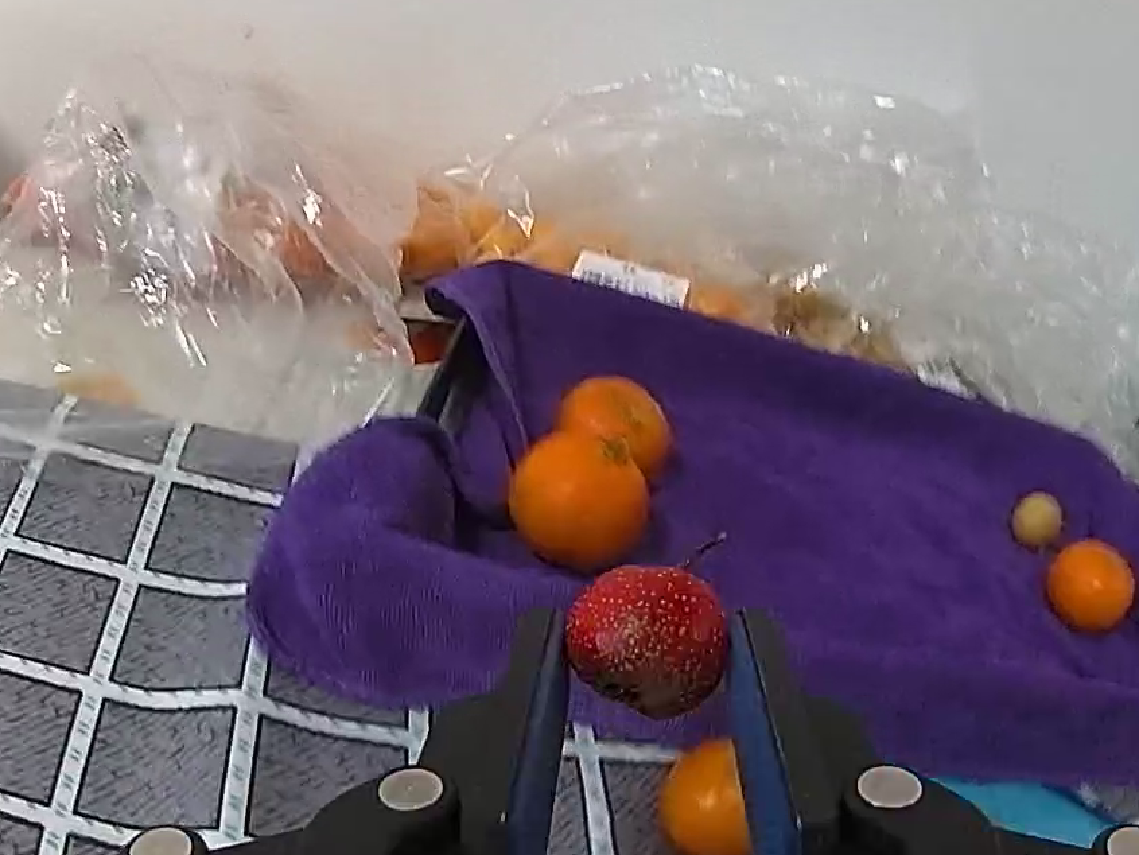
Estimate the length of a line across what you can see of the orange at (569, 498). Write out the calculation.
True size ≈ 4.2 cm
Edge pixels: (509, 485), (647, 515)
Apparent size = √((647 − 509)² + (515 − 485)²) = 141 px
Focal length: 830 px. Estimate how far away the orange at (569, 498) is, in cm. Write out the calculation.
Distance from the camera = focal length × true size / apparent size = 830 × 4.2 / 141 = 24.7 cm
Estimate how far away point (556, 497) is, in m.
0.239
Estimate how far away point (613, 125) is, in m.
0.411
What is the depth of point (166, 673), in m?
0.174
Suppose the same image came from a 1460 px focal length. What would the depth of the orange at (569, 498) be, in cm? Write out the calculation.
Distance from the camera = focal length × true size / apparent size = 1460 × 4.2 / 141 = 43.5 cm
